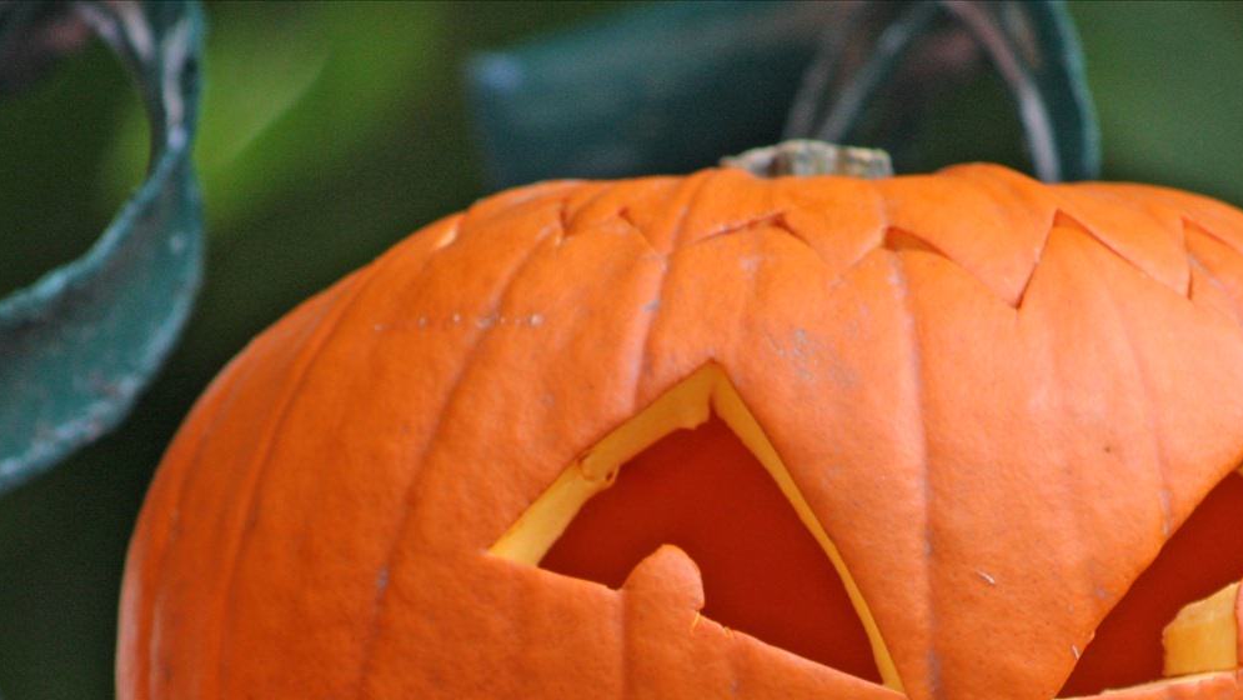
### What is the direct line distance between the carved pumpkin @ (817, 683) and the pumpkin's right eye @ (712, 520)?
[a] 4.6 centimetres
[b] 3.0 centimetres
a

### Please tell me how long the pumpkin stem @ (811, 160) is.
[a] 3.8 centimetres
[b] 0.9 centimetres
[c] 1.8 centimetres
a

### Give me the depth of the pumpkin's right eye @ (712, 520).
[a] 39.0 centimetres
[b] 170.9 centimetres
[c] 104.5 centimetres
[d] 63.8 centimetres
d

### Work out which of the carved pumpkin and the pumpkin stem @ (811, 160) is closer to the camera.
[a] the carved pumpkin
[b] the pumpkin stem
a

